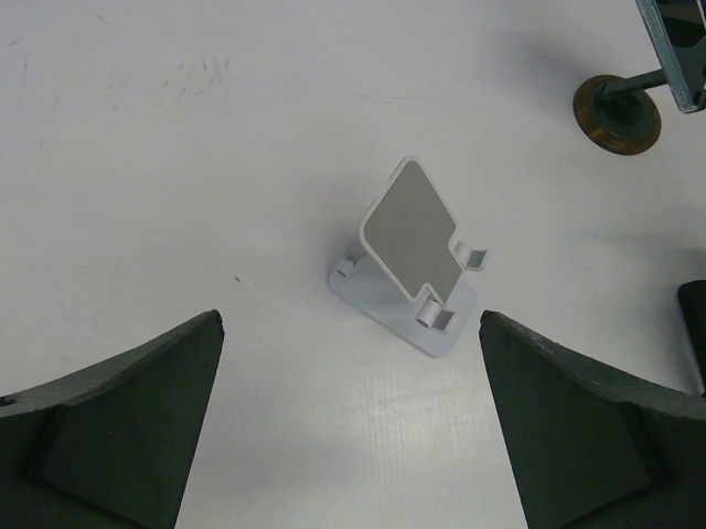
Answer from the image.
(1) How far away does the spot at (x=548, y=131) sit from the point where this was shot?
Solution: Somewhere near 421 mm.
(2) Depth reading at the spot at (x=263, y=122)?
Solution: Somewhere near 378 mm.
(3) Work out how far the spot at (x=140, y=44) is from the camera's viewpoint.
Solution: The camera is 385 mm from the spot at (x=140, y=44).
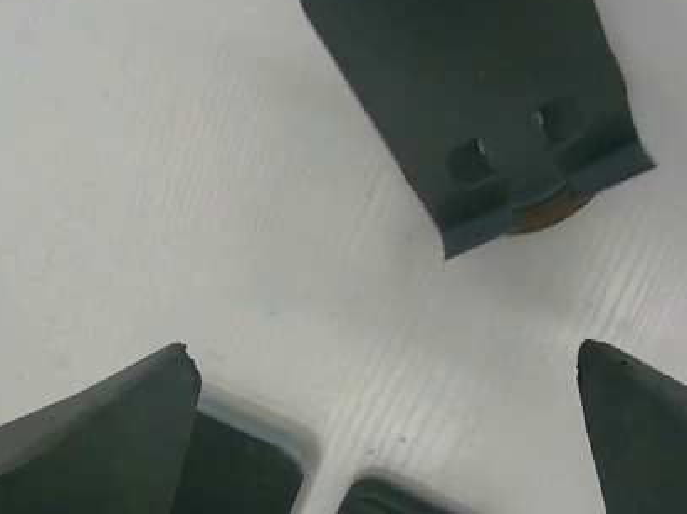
(4) How far away does the spot at (x=237, y=110) sit from the point where this was shot?
Solution: Somewhere near 293 mm.
(5) Depth reading at the spot at (x=402, y=64)?
Solution: Somewhere near 178 mm.
(6) Work out how far the spot at (x=177, y=467) is from the camera's viewpoint.
Solution: The camera is 141 mm from the spot at (x=177, y=467).
